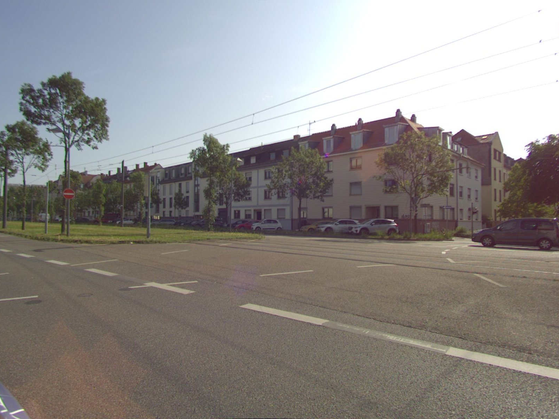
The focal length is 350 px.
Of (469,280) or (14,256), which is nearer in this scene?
(469,280)

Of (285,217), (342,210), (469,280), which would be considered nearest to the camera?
(469,280)

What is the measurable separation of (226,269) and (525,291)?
775 centimetres

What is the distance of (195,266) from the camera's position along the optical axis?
472 inches

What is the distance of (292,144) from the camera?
185 feet

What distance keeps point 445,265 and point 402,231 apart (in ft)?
94.8

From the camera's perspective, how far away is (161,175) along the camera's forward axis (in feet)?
257

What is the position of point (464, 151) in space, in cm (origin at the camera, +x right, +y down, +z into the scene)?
(2687, -826, 5196)

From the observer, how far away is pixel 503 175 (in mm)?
66520

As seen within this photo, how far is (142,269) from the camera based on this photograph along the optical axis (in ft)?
38.5

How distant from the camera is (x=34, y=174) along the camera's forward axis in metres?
31.5

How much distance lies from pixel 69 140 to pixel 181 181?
53709 millimetres

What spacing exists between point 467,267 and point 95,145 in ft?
70.8

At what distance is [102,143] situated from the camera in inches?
872

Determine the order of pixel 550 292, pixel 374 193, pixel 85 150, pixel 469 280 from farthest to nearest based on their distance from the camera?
pixel 374 193, pixel 85 150, pixel 469 280, pixel 550 292

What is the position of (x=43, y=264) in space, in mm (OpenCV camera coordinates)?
(-9450, 2131, 13593)

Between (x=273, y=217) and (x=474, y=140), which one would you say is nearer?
(x=273, y=217)

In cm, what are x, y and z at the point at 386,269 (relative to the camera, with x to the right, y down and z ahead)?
(318, 174, 1053)

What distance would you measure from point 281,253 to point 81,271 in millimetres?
8193

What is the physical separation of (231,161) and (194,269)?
1815 cm

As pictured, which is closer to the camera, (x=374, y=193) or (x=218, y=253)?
(x=218, y=253)

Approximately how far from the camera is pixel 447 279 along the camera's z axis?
869 cm

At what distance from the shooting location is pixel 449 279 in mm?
8869
